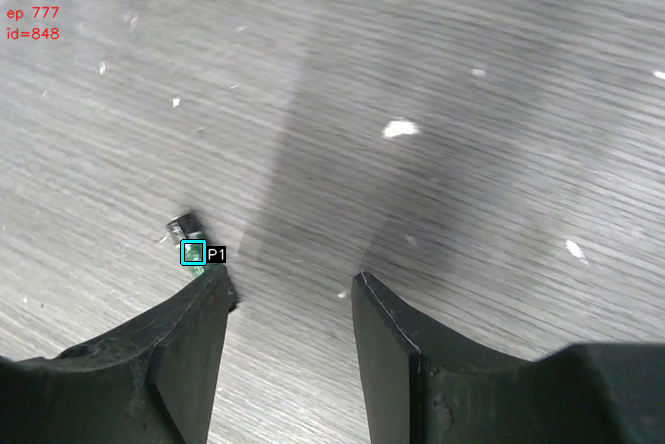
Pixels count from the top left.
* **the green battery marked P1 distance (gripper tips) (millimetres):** 43
